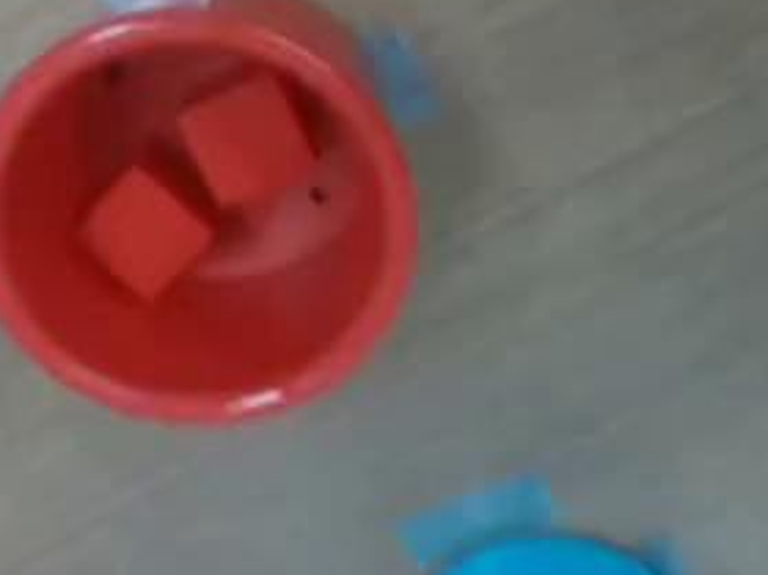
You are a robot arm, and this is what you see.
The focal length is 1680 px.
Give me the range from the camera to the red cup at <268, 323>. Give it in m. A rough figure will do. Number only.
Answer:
0.41
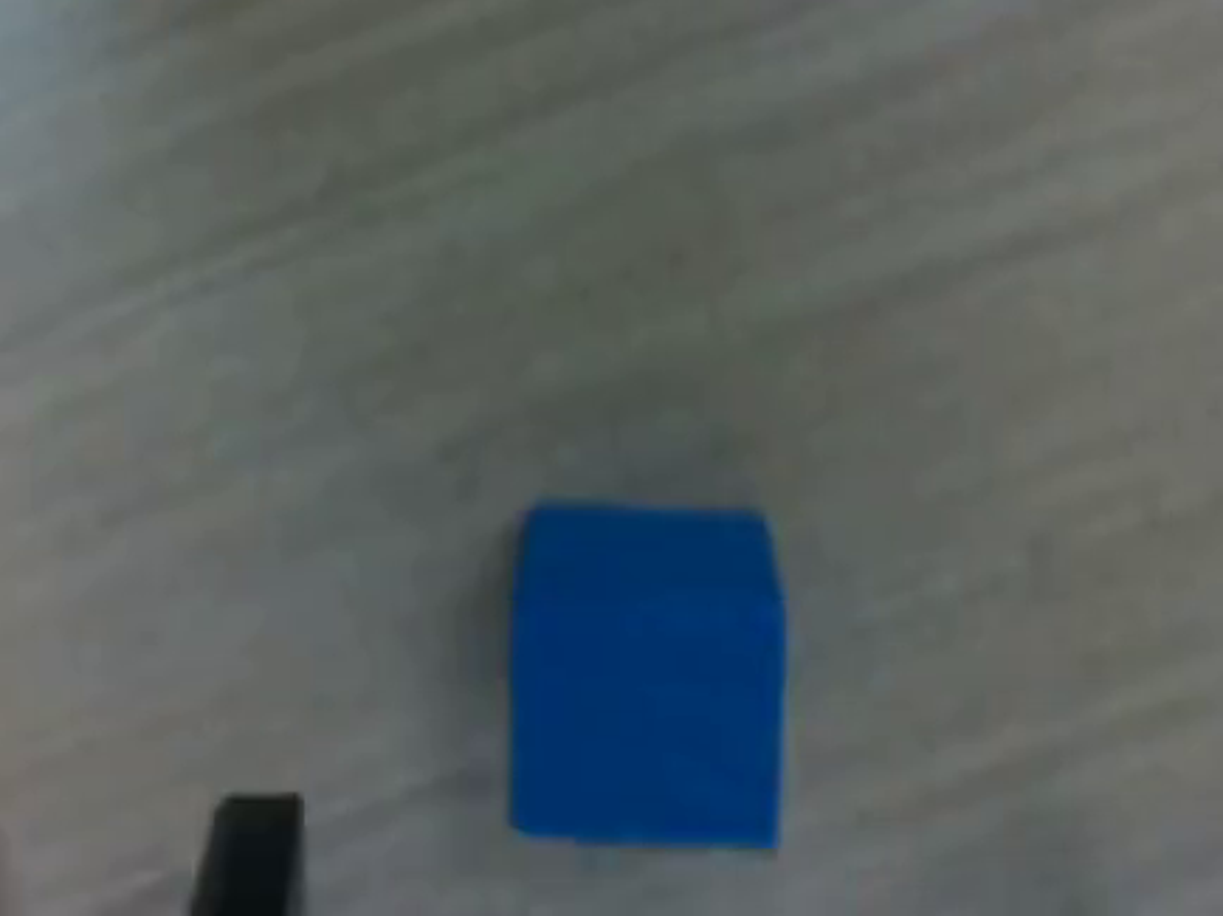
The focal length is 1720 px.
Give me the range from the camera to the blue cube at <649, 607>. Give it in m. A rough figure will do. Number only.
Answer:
0.16
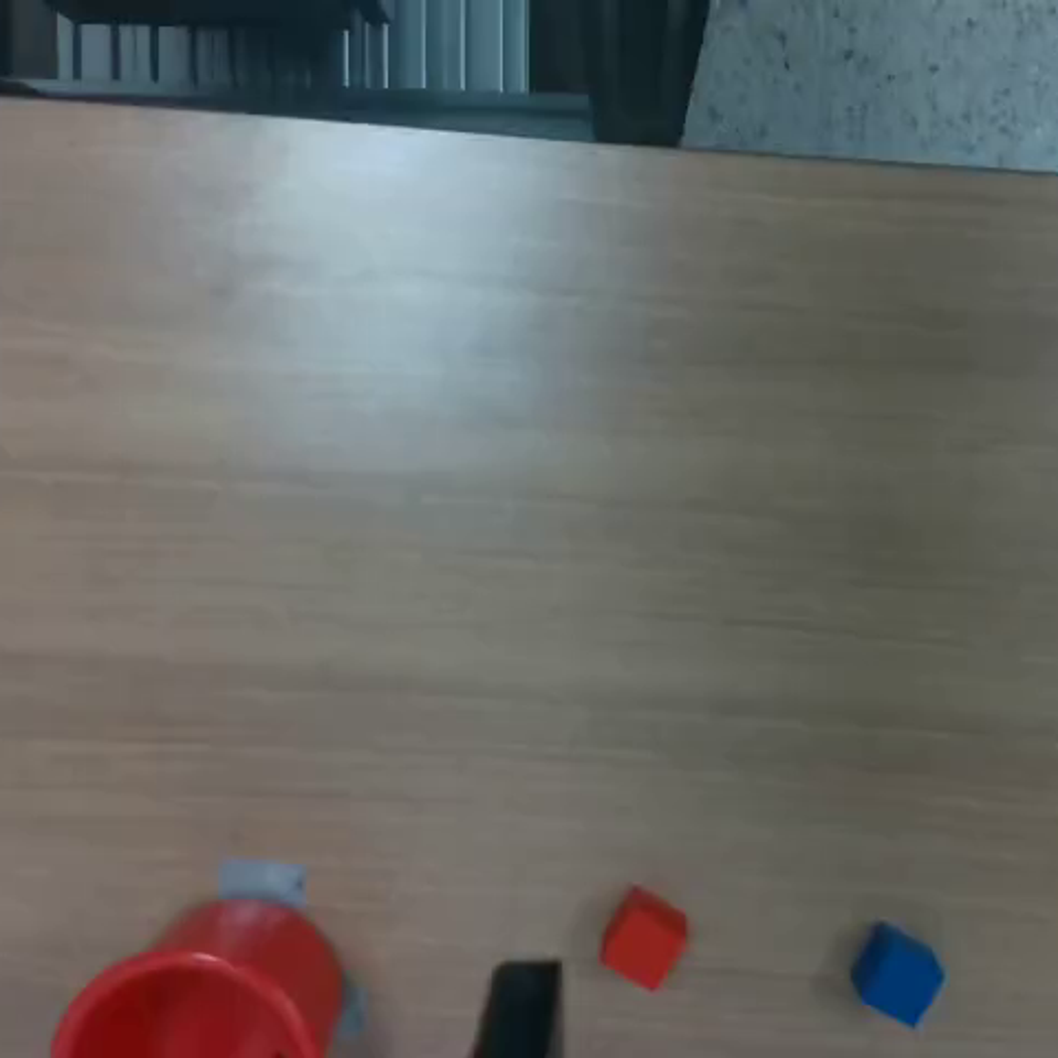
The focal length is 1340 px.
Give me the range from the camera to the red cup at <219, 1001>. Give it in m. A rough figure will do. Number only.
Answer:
0.54
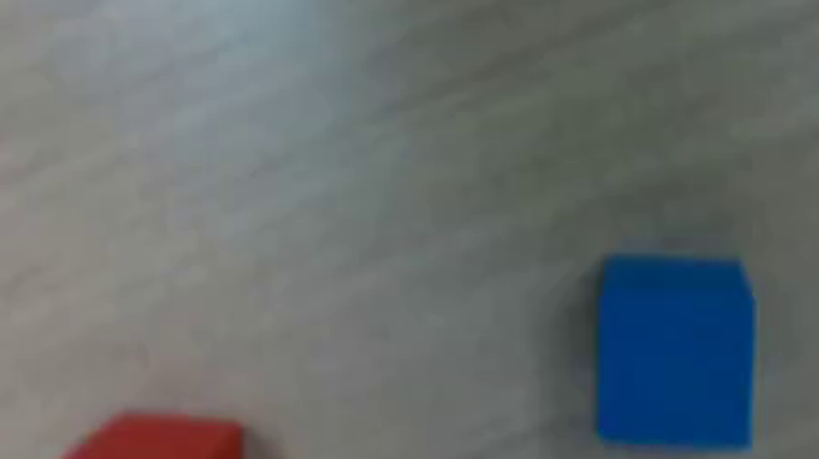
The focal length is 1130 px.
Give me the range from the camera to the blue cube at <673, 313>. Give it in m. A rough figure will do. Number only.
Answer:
0.18
